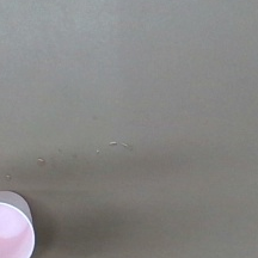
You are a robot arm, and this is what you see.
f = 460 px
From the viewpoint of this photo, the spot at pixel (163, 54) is 51.8 centimeters away.
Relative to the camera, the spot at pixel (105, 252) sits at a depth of 54.2 centimeters.
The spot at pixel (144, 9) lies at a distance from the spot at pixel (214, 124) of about 14.9 centimeters.
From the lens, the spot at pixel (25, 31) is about 49.1 centimeters away.
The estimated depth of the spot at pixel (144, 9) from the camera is 50.8 centimeters.
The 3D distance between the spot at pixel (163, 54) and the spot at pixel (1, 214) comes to 25.3 centimeters.
